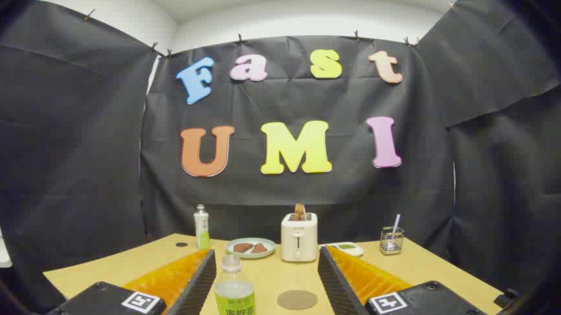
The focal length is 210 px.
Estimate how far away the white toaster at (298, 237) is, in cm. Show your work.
Actual span ≈ 12.1 cm
Endpoints: (280, 237), (317, 237)
Span in the image = 317 - 280 = 37 px
Distance from the camera = focal length · actual span / span in the image = 210 · 12.1 / 37 = 68.7 cm
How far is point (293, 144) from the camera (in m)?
1.012
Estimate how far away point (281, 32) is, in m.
1.194
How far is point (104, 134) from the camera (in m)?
0.826
